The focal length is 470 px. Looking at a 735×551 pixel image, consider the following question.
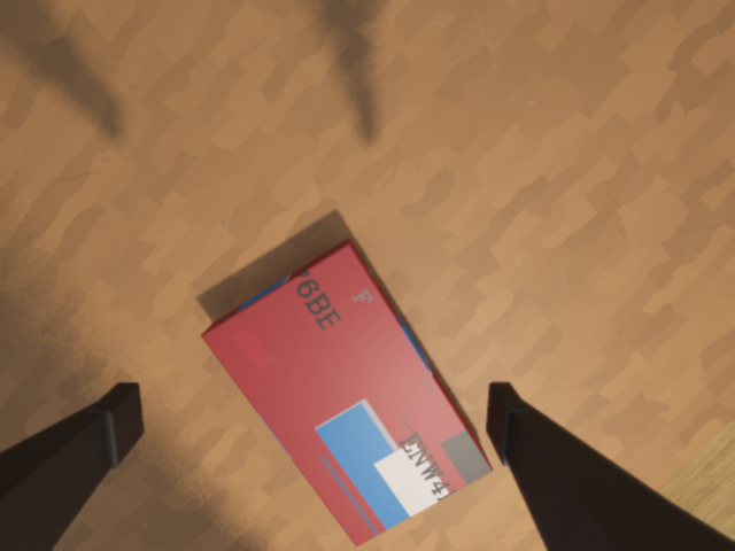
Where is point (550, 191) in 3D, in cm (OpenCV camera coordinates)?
(9.4, -4.3, 24.3)

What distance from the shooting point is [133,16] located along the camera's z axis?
0.221 metres

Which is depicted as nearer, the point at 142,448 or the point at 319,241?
the point at 319,241

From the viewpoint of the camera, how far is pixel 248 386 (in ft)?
0.769

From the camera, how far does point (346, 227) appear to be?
0.800 ft

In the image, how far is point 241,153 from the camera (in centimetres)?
23.5

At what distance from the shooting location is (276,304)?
0.227 meters

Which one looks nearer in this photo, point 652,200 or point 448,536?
point 652,200

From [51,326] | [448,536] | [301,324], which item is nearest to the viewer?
[301,324]

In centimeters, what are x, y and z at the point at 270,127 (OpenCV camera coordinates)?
(-4.8, -7.2, 23.3)

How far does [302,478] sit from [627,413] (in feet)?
0.621

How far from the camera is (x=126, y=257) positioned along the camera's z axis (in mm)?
244

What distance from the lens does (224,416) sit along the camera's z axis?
0.263 meters

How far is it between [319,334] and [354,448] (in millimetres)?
63

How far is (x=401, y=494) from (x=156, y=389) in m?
0.143

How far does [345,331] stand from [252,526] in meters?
0.141

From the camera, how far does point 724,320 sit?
26.1 cm

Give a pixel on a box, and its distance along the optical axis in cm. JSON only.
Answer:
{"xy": [348, 394], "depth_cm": 23.7}
